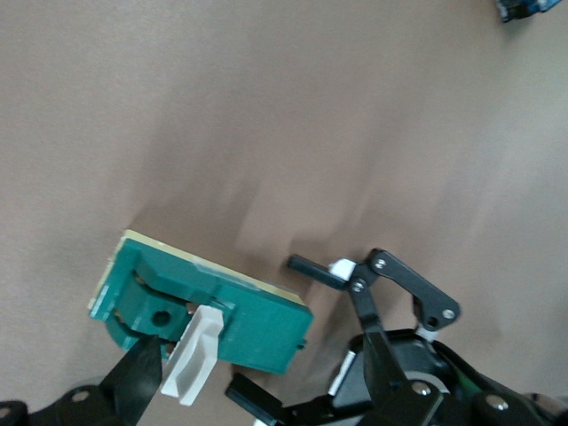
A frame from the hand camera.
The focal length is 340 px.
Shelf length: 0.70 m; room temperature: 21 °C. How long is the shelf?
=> 0.70 m
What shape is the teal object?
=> It is roughly a rectangular block with a rounded cutout section at one end.
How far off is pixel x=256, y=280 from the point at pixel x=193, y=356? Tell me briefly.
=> Roughly 8 cm.
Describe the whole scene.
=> A plain brownish-grey surface fills most of the view, with soft shadows across it. A teal object with a cream edge lies toward the lower left, with a white-tipped black gripper part in front of it. Another black jointed gripper with silver screws reaches in from the lower right, and a small dark and blue item is cut off at the top right corner.
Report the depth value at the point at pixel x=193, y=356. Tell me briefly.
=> I'd estimate 14 cm.
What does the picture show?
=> A teal object with a cream edge sits on a plain brownish-grey surface, with black robotic gripper parts around it.
